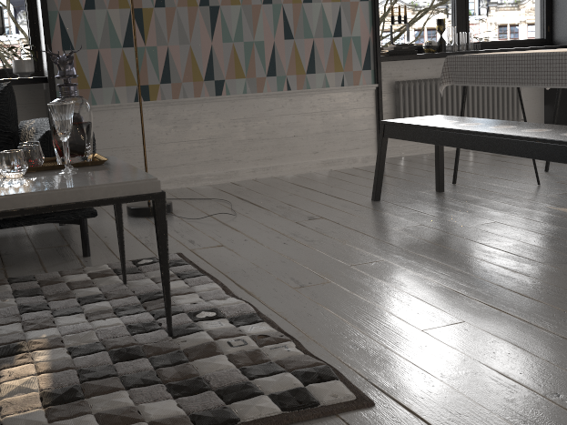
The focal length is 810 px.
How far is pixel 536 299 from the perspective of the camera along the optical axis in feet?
8.74

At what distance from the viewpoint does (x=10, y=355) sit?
2385 millimetres

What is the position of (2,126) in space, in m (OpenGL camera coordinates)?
(-1.37, 0.42, -3.93)

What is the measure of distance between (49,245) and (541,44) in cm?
454

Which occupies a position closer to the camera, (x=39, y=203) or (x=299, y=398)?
(x=299, y=398)

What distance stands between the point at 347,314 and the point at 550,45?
15.7 ft

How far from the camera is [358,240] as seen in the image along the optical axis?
364cm

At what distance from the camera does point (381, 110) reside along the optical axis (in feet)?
19.4

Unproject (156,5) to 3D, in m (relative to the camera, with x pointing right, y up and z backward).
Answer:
(-0.82, 1.34, -5.20)

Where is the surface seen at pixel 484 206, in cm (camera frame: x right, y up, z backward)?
(106, 3, -424)

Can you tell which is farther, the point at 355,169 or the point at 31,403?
the point at 355,169

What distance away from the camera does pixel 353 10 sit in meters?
5.73

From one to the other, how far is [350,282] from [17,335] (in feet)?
3.86

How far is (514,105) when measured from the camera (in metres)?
6.61

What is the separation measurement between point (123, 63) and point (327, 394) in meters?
3.67

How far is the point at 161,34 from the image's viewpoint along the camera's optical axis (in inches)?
206

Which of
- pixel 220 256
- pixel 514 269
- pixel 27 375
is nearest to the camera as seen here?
pixel 27 375

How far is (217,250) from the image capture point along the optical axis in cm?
361

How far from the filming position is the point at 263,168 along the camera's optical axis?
18.5 ft

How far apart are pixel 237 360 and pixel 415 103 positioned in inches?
174

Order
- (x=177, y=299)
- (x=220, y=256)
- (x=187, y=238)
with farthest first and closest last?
(x=187, y=238) > (x=220, y=256) > (x=177, y=299)

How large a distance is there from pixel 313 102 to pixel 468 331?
3515 mm

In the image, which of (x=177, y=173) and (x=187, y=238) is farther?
(x=177, y=173)
